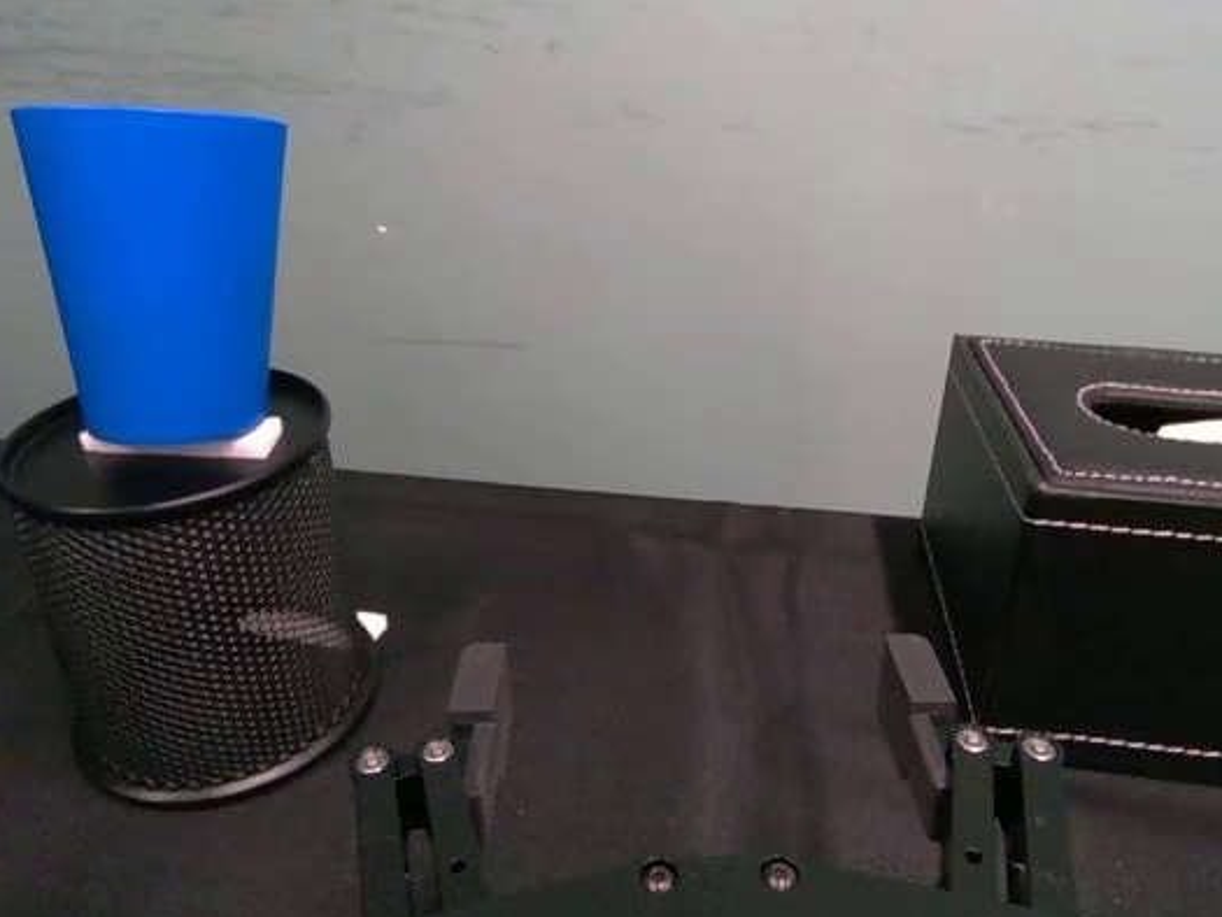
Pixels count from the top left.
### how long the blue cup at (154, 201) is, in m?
0.081 m

